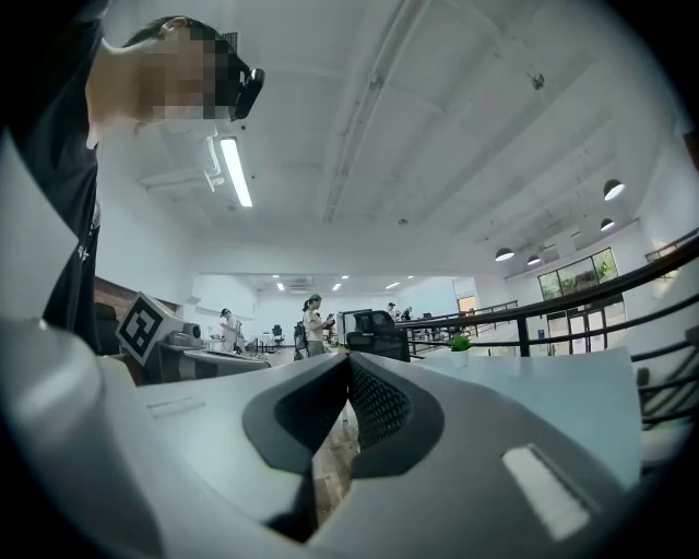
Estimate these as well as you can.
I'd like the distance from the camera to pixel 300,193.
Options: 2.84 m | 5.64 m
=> 2.84 m
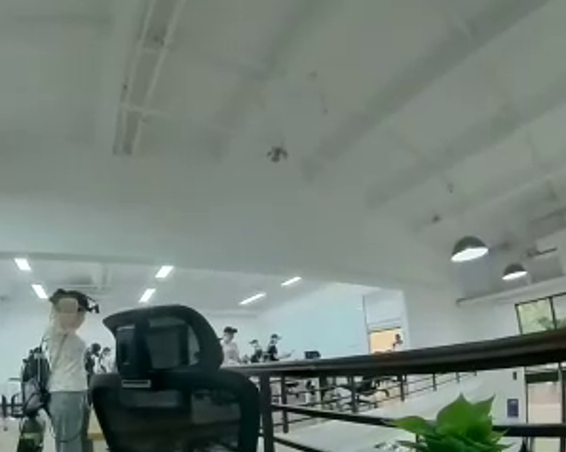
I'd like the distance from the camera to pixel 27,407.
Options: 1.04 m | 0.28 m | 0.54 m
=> 1.04 m
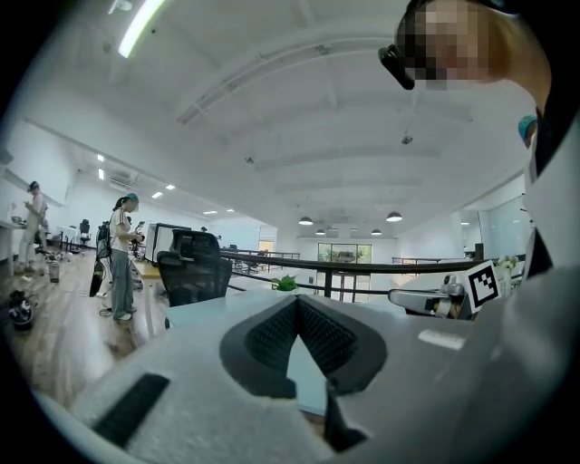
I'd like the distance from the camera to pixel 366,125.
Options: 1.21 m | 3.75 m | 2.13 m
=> 2.13 m
